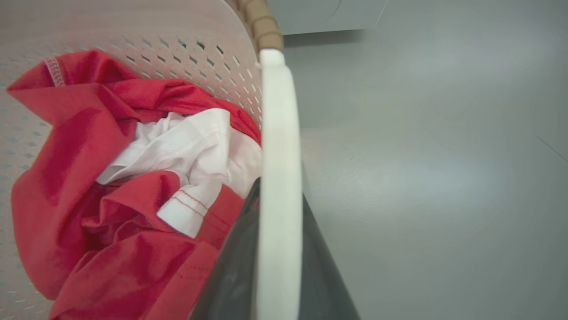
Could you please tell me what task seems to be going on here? A gripper seems to be handling laundry in a basket.
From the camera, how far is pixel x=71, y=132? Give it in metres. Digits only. 0.153
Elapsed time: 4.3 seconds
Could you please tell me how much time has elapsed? The elapsed time is 4.3 seconds.
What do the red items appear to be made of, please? Fabric
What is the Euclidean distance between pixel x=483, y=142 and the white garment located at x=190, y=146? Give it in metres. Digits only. 0.298
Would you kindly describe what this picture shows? The picture shows red and white fabric items in a white perforated basket on a grey floor, with a dark gripper and a pale vertical strip in the foreground.
